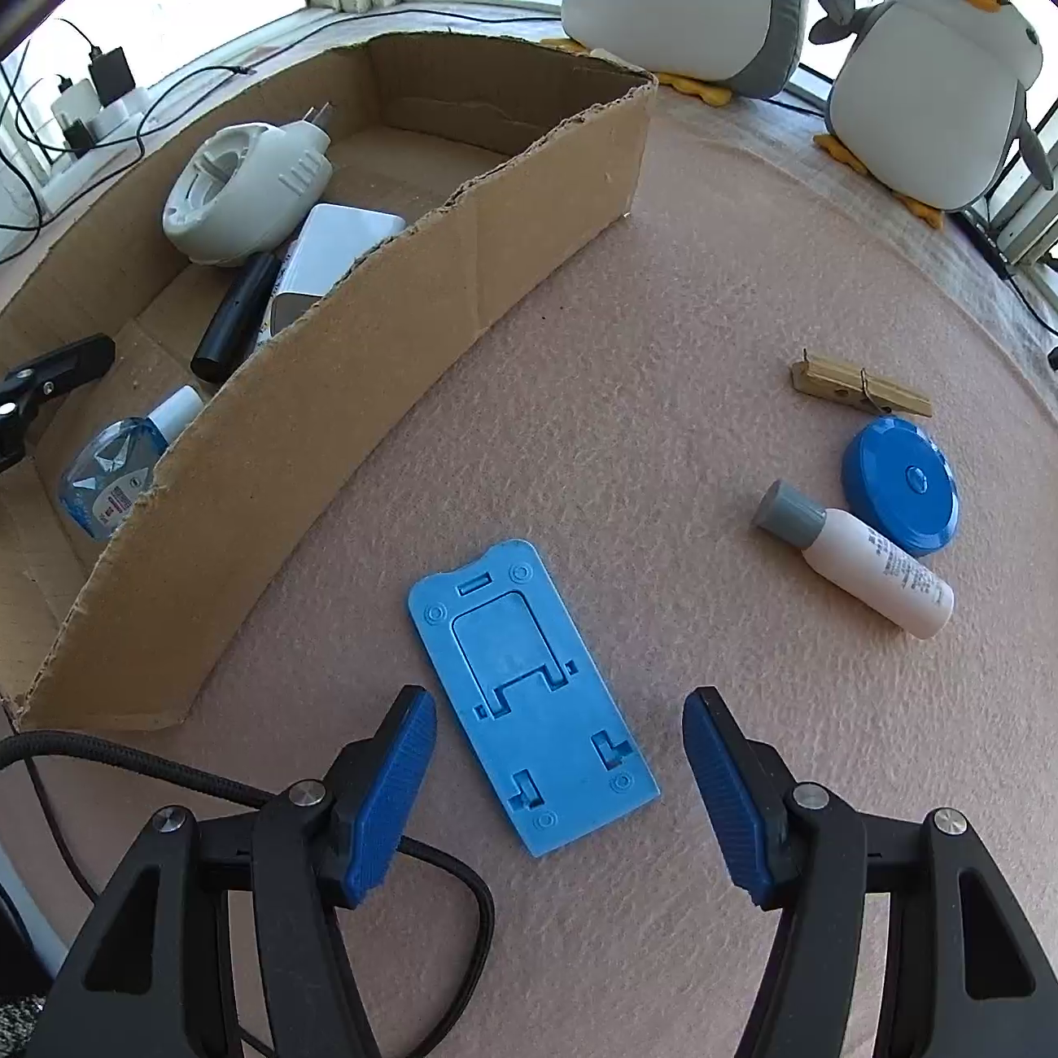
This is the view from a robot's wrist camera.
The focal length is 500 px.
> Does the flat blue plastic phone stand at pixel (531, 692) have a width above 3 inches?
Nope.
> The flat blue plastic phone stand at pixel (531, 692) is fixed in place; which horizontal direction should the round blue disc be shifted to reach it?
left
> Toward the flat blue plastic phone stand at pixel (531, 692): must the grey cap at pixel (793, 516) shift left or right in the frame?
left
> vertically in the picture, does the grey cap at pixel (793, 516) go down or up to reach the flat blue plastic phone stand at pixel (531, 692)?
down
> With respect to the wooden clothespin, does the flat blue plastic phone stand at pixel (531, 692) appear down or up in the frame?
down
